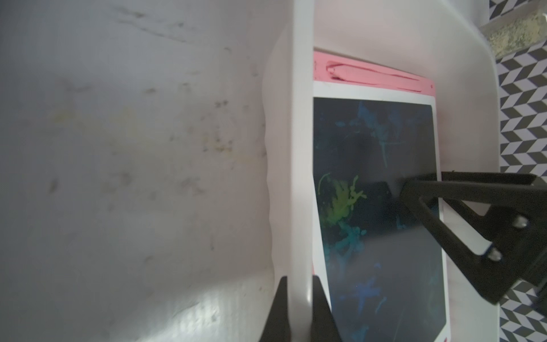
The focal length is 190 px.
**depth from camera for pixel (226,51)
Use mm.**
115

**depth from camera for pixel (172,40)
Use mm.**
100

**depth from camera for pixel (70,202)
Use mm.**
81

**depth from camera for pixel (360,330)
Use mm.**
135

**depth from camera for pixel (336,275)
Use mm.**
127

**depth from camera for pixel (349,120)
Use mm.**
131

